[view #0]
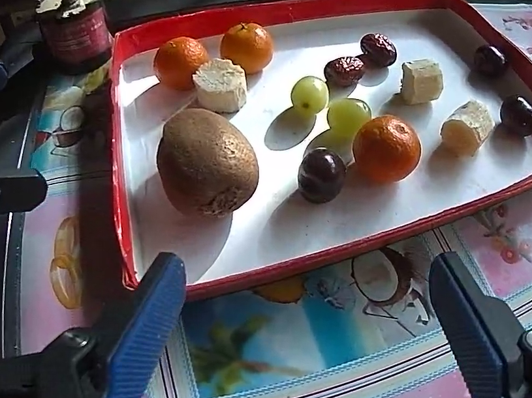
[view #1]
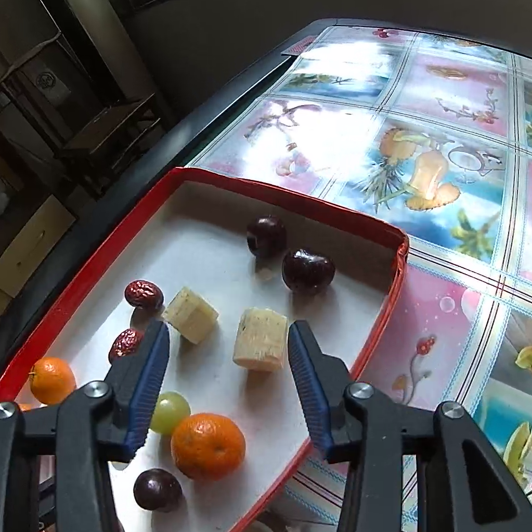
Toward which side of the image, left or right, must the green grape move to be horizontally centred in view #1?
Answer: Right
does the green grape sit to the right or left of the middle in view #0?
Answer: Right
